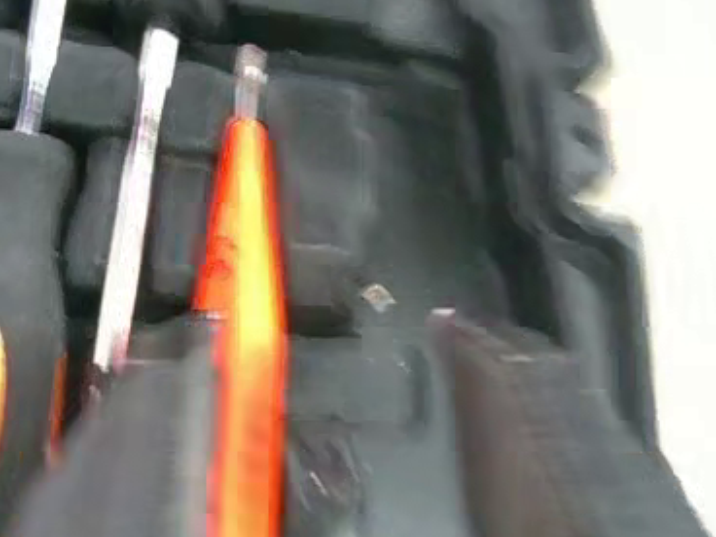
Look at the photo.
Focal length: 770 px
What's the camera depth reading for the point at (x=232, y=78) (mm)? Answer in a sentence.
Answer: The estimated depth of the point at (x=232, y=78) from the camera is 156 mm.
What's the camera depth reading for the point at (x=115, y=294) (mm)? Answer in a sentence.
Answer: The estimated depth of the point at (x=115, y=294) from the camera is 134 mm.
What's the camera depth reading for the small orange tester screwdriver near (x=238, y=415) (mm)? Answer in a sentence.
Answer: The estimated depth of the small orange tester screwdriver near (x=238, y=415) from the camera is 133 mm.
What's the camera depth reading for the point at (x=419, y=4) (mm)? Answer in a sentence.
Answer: The estimated depth of the point at (x=419, y=4) from the camera is 188 mm.
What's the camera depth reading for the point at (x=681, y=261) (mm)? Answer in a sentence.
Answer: The estimated depth of the point at (x=681, y=261) from the camera is 191 mm.
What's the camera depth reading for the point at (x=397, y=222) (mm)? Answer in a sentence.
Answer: The estimated depth of the point at (x=397, y=222) from the camera is 169 mm.
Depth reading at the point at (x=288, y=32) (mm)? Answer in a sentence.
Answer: The camera is separated from the point at (x=288, y=32) by 177 mm.
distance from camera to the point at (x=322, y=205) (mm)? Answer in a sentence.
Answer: The camera is separated from the point at (x=322, y=205) by 148 mm.
